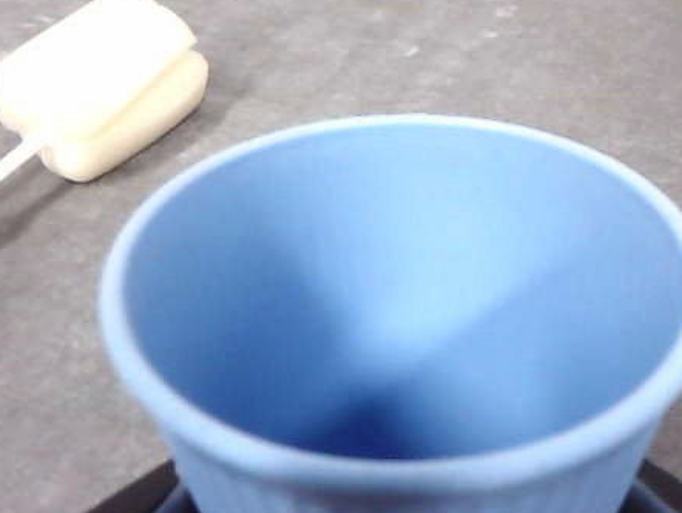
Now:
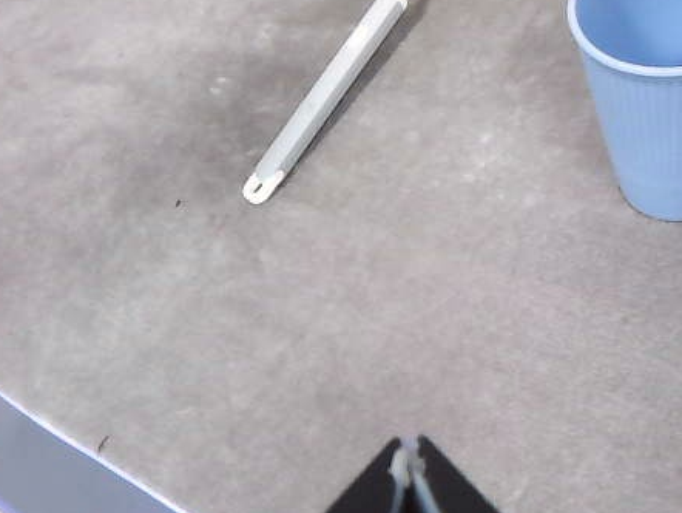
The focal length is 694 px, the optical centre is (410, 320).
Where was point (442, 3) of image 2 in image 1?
[57, 222]
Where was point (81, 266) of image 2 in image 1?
out of view
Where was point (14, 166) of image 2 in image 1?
out of view
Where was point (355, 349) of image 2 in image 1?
out of view
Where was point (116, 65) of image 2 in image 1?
out of view
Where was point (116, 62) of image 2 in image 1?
out of view
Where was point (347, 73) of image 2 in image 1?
out of view
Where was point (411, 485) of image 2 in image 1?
on the gripper
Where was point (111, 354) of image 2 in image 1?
out of view
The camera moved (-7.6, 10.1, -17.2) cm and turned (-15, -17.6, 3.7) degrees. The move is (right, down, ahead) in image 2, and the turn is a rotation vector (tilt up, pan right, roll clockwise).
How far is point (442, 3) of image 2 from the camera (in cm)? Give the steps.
Same point in image 1: (57, 222)
Lens distortion: small
Corrected for the turn = (57, 222) rotated by (15, 17.6, -3.7) degrees = (271, 61)
Parallax in x = 271 - 442 = -171 px
Pixels from centre = 271 - 410 = -139 px
Depth = (focal length · move right - pixels from centre · move ahead) / parallax = (694 · (-7.6) - (-139) · (-17.2)) / (-171) = (-5274.4 - 2390.8) / (-171) = -7665.2 / (-171) = 44.8 cm
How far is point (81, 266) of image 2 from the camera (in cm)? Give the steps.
Same point in image 1: out of view, so can't triangulate
Estimated depth ≈ 44.9 cm
